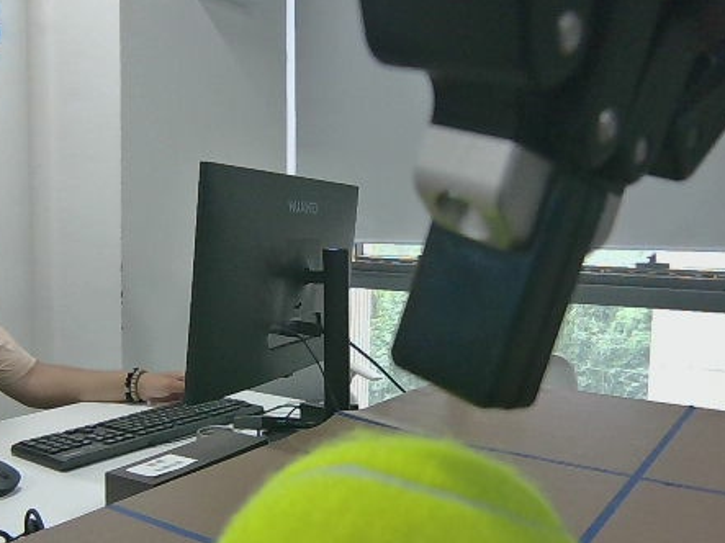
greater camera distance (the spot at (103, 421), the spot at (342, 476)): The spot at (103, 421).
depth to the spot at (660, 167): 17.0 cm.
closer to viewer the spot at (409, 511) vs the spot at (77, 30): The spot at (409, 511).
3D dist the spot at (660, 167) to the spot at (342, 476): 9.8 cm.
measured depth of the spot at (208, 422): 133.5 cm.
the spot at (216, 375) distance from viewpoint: 101.8 cm.
